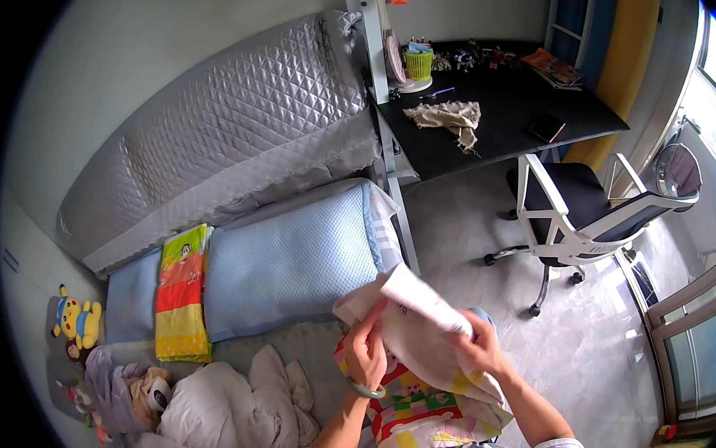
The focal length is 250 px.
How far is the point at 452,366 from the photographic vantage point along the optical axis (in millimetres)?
399

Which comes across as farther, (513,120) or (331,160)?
(331,160)

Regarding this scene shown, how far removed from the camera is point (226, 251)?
78.9cm

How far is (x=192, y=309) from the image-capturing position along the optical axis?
728 millimetres

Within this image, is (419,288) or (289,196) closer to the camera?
(419,288)

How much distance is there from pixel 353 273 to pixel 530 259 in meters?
0.94

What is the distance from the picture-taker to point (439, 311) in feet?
1.07

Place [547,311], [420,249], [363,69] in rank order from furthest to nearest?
[420,249], [547,311], [363,69]

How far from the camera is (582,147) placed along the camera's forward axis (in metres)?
0.85

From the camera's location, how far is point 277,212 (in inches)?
38.18

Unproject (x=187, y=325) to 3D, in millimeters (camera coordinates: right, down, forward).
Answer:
(-624, 352, 700)

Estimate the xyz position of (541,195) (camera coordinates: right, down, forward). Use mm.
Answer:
(553, -92, 618)

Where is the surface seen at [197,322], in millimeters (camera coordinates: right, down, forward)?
(-580, 339, 717)

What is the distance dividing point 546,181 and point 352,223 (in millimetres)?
620

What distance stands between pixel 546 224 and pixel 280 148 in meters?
0.88

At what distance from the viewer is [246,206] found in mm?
913

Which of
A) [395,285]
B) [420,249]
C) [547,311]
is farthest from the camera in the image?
[420,249]

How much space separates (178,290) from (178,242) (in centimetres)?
22.1

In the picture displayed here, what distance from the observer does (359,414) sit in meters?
0.33

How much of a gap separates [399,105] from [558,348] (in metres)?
1.23

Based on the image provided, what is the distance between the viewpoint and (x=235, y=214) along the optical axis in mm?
927

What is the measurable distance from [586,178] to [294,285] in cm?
130.2

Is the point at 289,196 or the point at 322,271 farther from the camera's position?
the point at 289,196
